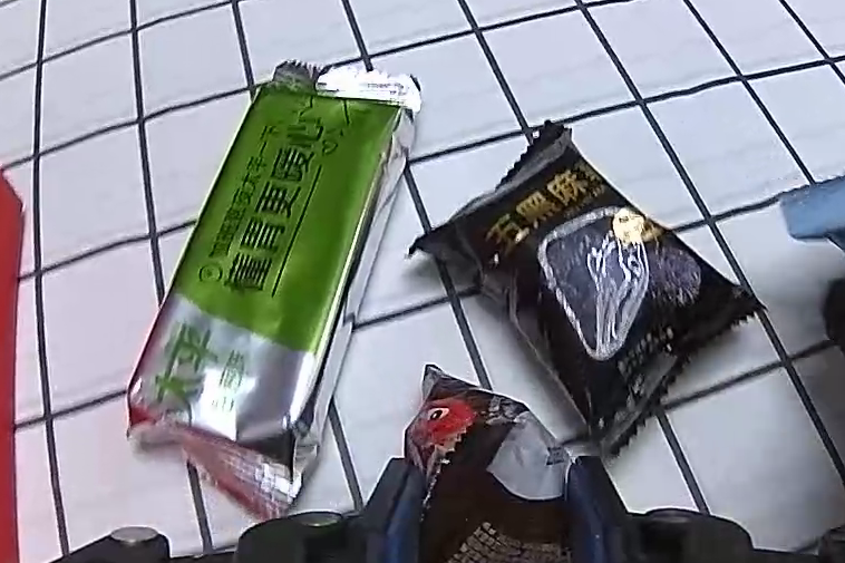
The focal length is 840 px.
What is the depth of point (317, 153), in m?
0.22
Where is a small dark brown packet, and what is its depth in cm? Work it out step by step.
Pixel: (610, 294)
Edge pixels: (500, 185), (676, 372)
Apparent span = √((676 − 500)² + (372 − 185)²) = 257 px
Real span ≈ 6.0 cm
Distance = focal length × real span / apparent span = 840 × 6.0 / 257 = 19.6 cm
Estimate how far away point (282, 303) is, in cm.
19.4
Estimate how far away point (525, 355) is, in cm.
21.0
